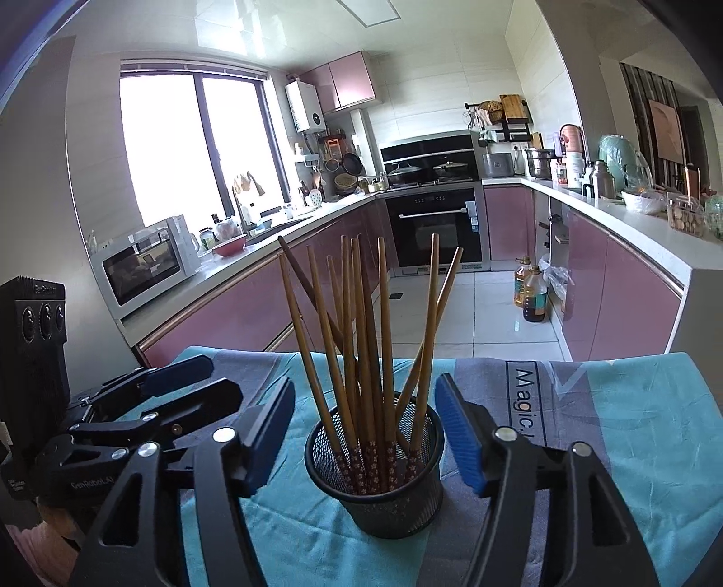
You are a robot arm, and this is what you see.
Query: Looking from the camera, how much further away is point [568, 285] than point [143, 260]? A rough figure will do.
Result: 14 inches
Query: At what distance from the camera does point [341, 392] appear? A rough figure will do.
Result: 7 inches
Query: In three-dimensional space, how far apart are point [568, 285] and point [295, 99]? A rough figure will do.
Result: 98 inches
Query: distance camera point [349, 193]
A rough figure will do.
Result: 101 inches
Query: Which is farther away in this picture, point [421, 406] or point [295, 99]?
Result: Point [295, 99]
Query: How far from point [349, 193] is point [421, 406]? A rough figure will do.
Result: 106 inches
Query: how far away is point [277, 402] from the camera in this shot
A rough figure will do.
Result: 4 inches
